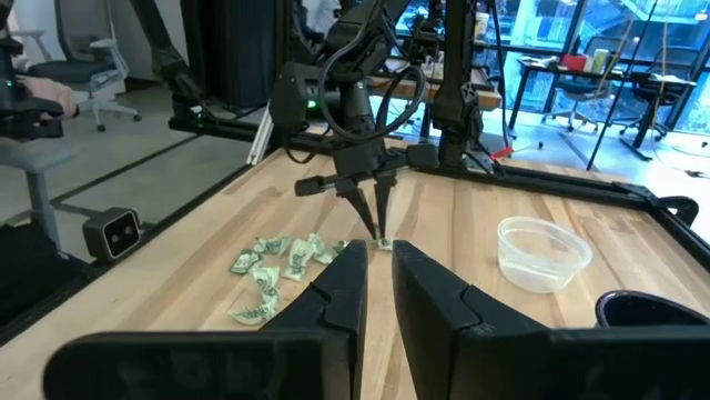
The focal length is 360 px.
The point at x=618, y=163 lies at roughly 330 centimeters from the camera.
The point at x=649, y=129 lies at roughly 368 centimeters from the camera.
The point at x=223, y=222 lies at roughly 50 centimeters from the camera.
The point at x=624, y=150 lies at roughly 365 centimeters from the camera.
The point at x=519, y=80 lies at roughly 400 centimeters from the camera.
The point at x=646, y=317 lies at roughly 29 centimeters from the camera.
